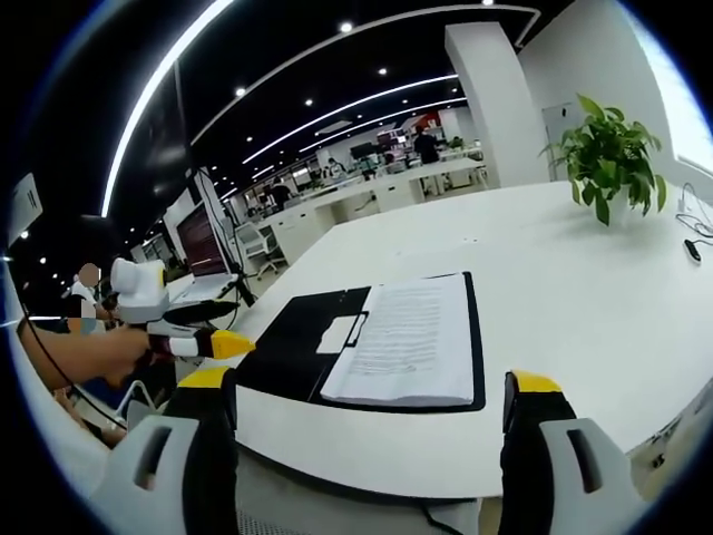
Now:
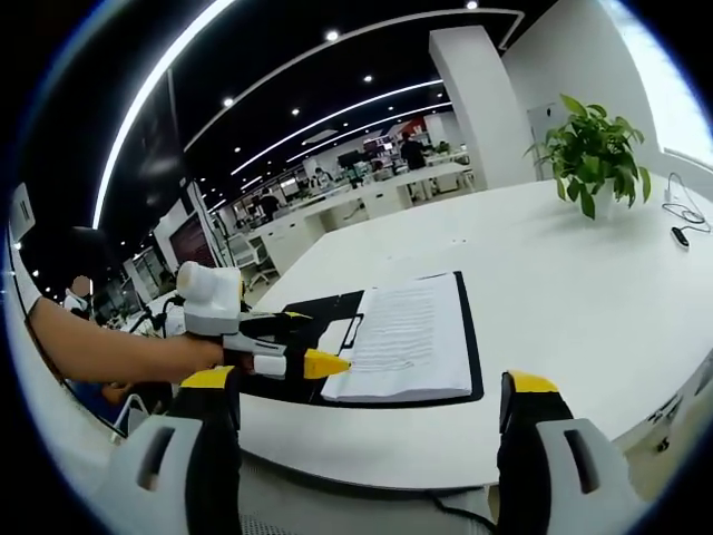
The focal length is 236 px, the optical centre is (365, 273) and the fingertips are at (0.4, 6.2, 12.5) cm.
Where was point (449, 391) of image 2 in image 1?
[450, 399]
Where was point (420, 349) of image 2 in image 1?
[423, 353]
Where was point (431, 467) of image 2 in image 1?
[428, 475]
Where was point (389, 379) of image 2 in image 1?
[390, 382]
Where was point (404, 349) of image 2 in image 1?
[407, 352]
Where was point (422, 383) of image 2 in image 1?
[424, 390]
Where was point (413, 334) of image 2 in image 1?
[417, 337]
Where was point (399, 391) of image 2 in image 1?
[399, 396]
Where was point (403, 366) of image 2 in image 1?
[405, 369]
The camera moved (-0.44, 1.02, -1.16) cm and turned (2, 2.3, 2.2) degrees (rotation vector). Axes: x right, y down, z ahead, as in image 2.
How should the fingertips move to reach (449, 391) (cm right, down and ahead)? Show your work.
Match in image 1: (450, 399)
Lens distortion: too large to triangulate
Depth by eye ≈ 25.2 cm
Right of the camera ≈ 10.3 cm
Down from the camera ≈ 14.5 cm
From the fingertips = (right, down, depth) - fingertips = (10.3, 14.5, 25.2) - (0.4, 6.2, 12.5) = (9.9, 8.3, 12.7) cm
Between the fingers? no
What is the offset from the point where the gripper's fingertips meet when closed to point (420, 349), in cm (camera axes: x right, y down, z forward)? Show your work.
Match in image 1: (423, 353)
Lens distortion: small
Corrected for the turn = (423, 353) rotated by (-2, -2.3, -2.2) degrees = (417, 359)
Parallax in y = 359 - 349 = 10 px
Pixels from centre = 359 - 273 = 86 px
Depth = (focal length · move down - pixels from centre · move ahead) / parallax = (236 · 1.02 - 86 · (-1.16)) / 10 = (240.72 - (-99.76)) / 10 = 340.48 / 10 = 34.0 cm
Right of the camera ≈ 8.4 cm
Down from the camera ≈ 11.6 cm
From the fingertips = (right, down, depth) - fingertips = (8.4, 11.6, 34.0) - (0.4, 6.2, 12.5) = (8.0, 5.4, 21.5) cm
Between the fingers? no
